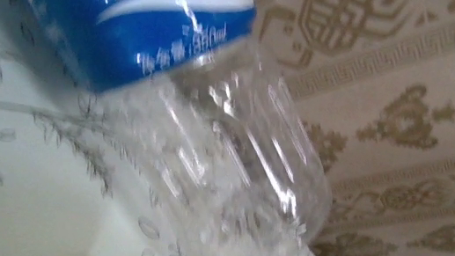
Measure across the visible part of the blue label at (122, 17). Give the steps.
Real size ≈ 5.4 cm
Opposite edges: (38, 17), (253, 17)
Apparent size = 253 − 38 = 215 px
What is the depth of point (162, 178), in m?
0.142
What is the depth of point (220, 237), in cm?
16.9
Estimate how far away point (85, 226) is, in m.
0.107
